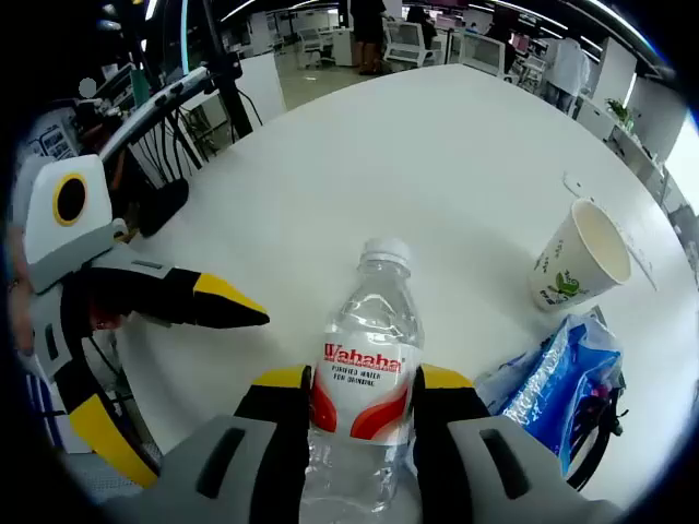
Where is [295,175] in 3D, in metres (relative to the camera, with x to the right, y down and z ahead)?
(-0.072, -0.101, 0.237)

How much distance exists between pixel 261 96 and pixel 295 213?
5.651 ft

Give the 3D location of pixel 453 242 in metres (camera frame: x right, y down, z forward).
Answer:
(0.080, -0.019, 0.184)

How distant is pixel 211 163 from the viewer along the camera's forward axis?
0.28 metres

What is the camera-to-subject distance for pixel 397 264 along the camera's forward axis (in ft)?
0.41

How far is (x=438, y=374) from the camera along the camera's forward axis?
88mm

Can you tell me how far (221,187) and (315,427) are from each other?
0.28m

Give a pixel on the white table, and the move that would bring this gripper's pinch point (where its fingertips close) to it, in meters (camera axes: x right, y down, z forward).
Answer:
(437, 142), offset (0.090, -0.216, 0.130)

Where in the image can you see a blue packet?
(557, 382)

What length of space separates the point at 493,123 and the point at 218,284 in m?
0.45

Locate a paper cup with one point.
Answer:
(579, 257)

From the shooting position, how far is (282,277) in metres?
0.18

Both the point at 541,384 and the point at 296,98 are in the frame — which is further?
the point at 296,98

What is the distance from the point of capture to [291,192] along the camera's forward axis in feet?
0.73

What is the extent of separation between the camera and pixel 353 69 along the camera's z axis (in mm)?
2625

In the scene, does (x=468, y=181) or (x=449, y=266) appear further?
(x=468, y=181)

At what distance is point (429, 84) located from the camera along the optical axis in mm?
391

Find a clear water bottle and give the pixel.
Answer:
(366, 349)

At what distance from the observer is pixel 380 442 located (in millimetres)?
77

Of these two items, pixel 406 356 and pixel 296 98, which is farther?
pixel 296 98

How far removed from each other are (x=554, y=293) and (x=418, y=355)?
123 mm

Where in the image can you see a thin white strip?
[573, 186]
